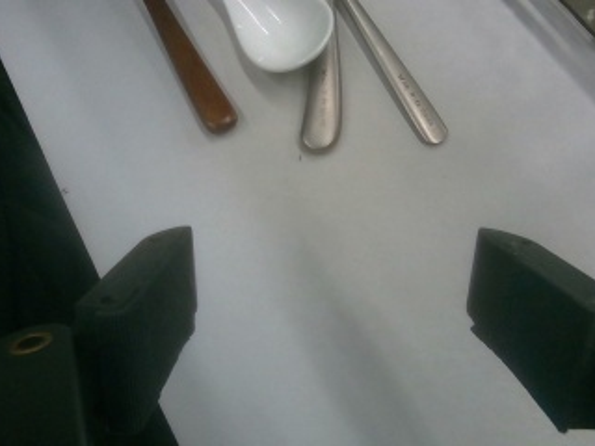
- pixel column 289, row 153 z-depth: 19 cm
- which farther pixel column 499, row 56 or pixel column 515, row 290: pixel column 499, row 56
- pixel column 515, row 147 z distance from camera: 19 cm
